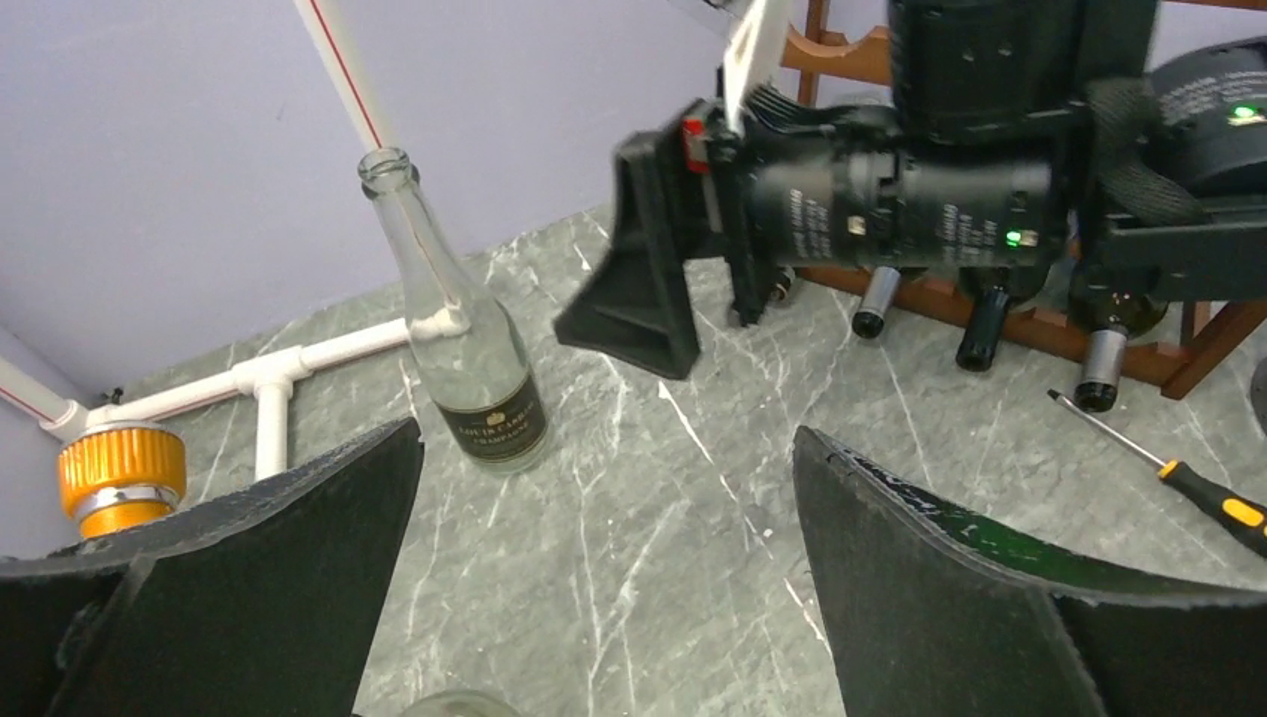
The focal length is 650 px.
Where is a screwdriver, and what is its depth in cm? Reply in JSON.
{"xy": [1194, 489], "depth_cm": 48.8}
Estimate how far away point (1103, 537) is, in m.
0.489
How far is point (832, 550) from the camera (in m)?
0.119
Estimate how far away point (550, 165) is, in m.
0.727
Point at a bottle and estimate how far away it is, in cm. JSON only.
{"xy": [472, 365], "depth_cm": 45.6}
